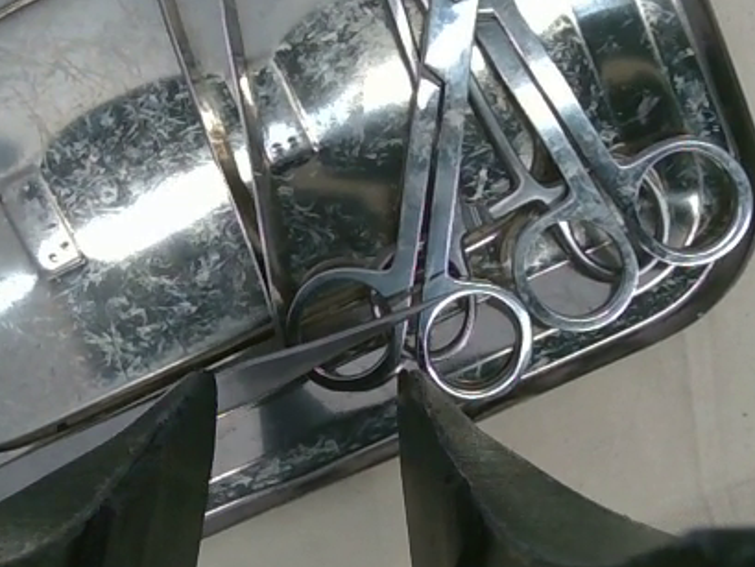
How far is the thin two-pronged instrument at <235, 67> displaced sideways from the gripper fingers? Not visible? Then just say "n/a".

0.016 m left.

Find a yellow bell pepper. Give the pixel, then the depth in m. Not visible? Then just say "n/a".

n/a

